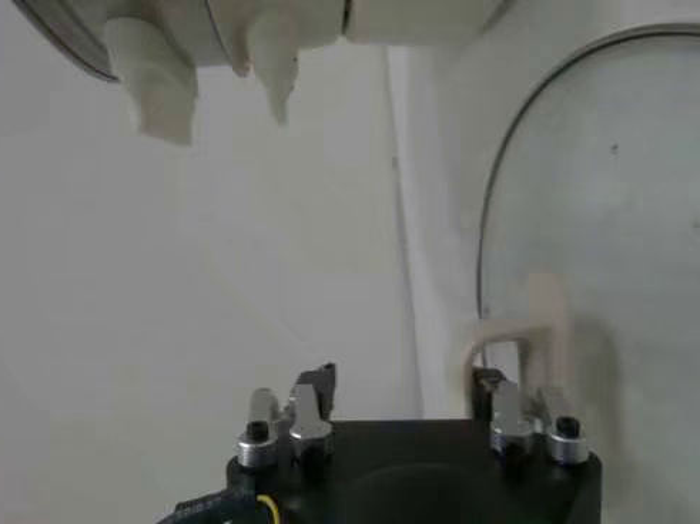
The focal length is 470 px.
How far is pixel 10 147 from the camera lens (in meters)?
0.54

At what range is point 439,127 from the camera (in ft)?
1.28

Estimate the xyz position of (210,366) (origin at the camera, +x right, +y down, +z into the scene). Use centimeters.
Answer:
(-17.7, 13.3, 60.2)

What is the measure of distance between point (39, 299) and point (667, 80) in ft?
2.12

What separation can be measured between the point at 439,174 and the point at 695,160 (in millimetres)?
278

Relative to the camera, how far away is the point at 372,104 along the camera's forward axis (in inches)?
22.35

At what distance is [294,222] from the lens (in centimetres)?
58.2

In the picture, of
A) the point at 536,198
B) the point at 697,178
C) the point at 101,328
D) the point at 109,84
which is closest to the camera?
the point at 697,178

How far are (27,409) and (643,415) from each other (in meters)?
0.67

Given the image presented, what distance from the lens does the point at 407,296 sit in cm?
60.7

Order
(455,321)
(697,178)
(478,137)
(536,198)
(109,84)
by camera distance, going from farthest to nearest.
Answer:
(109,84) > (455,321) > (478,137) > (536,198) > (697,178)

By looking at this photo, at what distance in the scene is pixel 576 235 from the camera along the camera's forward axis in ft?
0.67

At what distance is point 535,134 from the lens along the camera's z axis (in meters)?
0.23

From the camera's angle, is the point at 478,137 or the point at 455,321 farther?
the point at 455,321

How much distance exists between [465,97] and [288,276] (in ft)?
1.11

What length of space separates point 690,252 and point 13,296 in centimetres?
66.2

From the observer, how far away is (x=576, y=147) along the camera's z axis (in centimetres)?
19.2

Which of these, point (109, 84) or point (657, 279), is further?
point (109, 84)

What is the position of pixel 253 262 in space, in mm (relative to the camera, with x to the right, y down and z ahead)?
(-119, 1, 585)

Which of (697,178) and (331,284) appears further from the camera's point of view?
(331,284)

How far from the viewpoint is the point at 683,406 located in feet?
0.50

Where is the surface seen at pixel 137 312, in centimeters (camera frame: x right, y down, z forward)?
(-25.9, 6.2, 58.3)

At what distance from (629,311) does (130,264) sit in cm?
54.5
